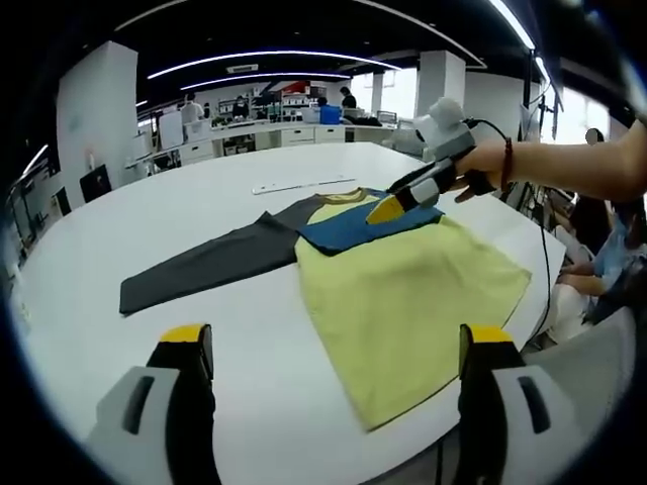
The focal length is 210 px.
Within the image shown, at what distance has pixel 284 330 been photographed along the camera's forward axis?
0.695 ft

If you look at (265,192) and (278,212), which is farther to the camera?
(265,192)

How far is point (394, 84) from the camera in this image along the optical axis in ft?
15.020

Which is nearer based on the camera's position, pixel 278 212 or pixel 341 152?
pixel 278 212

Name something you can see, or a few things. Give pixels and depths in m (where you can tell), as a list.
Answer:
- grey sleeve [202, 265]: 0.281 m
- white table [121, 211]
- blue sleeve [355, 228]: 0.371 m

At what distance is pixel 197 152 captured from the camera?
178.2 cm

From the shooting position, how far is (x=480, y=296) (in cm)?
24.5

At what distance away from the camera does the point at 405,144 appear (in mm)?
2603

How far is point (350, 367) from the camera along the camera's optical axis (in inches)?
7.03

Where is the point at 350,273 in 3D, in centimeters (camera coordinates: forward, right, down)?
(28.3, 2.3, 4.7)

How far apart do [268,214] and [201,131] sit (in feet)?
7.196

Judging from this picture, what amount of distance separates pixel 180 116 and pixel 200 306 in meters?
2.391

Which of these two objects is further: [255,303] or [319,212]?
[319,212]

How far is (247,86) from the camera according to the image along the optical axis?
4.834 metres

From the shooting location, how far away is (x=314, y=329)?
21.6cm

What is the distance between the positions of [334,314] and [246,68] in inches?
267.56

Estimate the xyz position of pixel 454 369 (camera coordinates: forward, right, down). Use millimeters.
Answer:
(167, 128, 139)

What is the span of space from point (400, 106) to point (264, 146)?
11.836 feet
